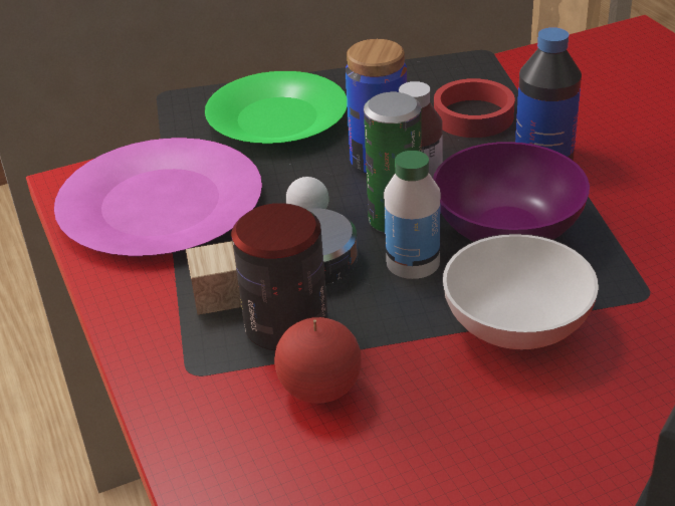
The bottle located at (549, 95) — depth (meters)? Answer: The depth is 1.061 metres.
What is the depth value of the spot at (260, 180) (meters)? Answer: It's about 1.107 metres away.
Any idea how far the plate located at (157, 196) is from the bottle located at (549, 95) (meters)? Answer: approx 0.415 metres
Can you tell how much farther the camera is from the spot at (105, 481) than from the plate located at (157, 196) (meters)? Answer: I'd say 0.754 metres.
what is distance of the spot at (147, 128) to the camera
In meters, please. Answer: That's 1.516 metres.
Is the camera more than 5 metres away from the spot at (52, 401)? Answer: No
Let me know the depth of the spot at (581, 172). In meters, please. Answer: Looks like 1.022 metres.
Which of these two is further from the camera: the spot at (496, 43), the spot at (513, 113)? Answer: The spot at (496, 43) is the more distant one.
